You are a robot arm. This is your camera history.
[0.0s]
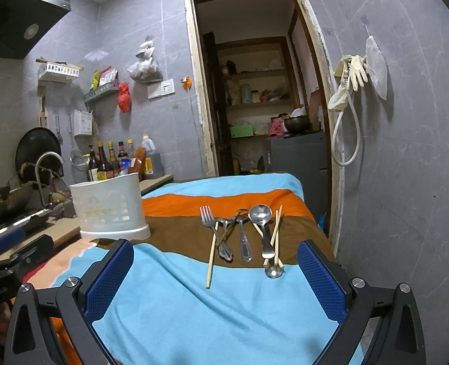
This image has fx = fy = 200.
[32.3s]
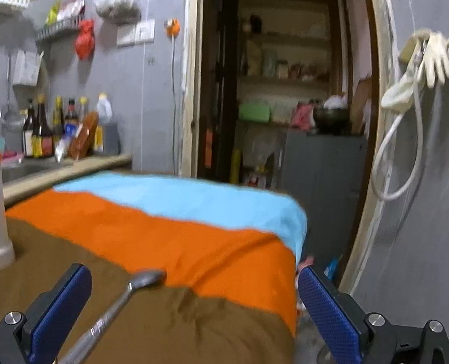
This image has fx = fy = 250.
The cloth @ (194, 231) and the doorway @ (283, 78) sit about 1902 mm from each other.
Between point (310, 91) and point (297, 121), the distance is 443 mm.
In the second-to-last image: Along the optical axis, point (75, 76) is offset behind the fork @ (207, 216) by 346 mm.
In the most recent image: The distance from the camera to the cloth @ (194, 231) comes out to 365 mm.
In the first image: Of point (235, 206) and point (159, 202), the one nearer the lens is point (235, 206).
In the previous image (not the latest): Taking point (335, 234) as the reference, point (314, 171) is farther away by 289 mm.
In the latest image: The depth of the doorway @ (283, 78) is 1922 mm.
